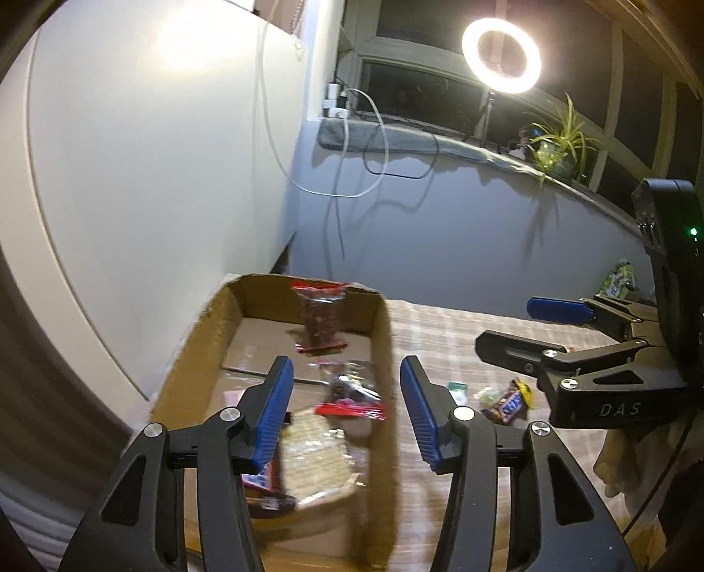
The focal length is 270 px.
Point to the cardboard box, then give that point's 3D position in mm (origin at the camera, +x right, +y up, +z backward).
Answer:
(386, 394), at (32, -82, -204)

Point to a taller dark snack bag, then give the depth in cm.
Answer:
(321,316), 26.3 cm

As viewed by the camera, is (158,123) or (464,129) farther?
(464,129)

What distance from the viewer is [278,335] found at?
0.291 meters

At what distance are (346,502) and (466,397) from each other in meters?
0.168

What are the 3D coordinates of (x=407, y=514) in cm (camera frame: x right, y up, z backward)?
(4.8, -17.8, -15.9)

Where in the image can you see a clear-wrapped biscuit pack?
(317, 458)

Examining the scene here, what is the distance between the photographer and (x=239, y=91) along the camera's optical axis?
0.893ft

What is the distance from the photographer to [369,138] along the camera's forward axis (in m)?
0.579

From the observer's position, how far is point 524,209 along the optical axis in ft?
2.036

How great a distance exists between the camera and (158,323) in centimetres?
23.4

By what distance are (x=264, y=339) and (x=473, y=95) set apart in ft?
4.830

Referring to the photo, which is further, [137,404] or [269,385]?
[137,404]

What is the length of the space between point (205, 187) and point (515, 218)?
2.455 feet

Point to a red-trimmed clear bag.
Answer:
[347, 392]

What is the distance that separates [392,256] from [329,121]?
417mm

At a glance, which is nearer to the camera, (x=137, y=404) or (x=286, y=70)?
(x=137, y=404)

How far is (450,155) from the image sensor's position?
579mm

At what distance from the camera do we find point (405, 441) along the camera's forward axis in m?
0.217

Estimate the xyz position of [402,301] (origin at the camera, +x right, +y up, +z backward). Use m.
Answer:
(0.077, -0.013, -0.370)

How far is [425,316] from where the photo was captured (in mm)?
348
